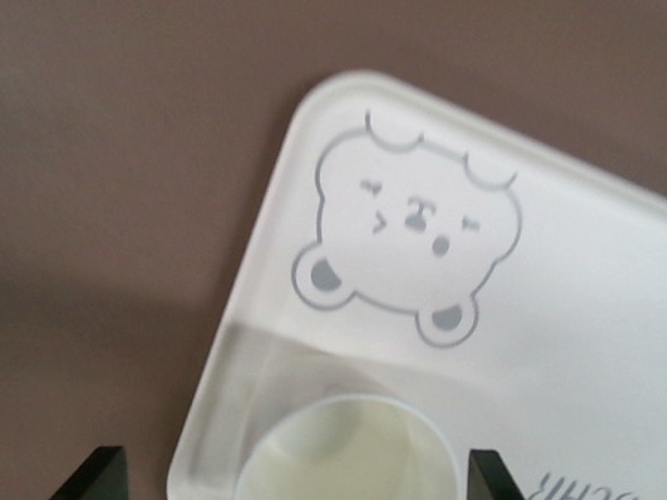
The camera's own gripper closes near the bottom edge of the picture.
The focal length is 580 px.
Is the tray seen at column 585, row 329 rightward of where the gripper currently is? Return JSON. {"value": true}
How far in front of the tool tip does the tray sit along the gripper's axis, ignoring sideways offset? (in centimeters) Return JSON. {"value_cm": 12.7}
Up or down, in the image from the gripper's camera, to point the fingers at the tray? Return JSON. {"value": "up"}
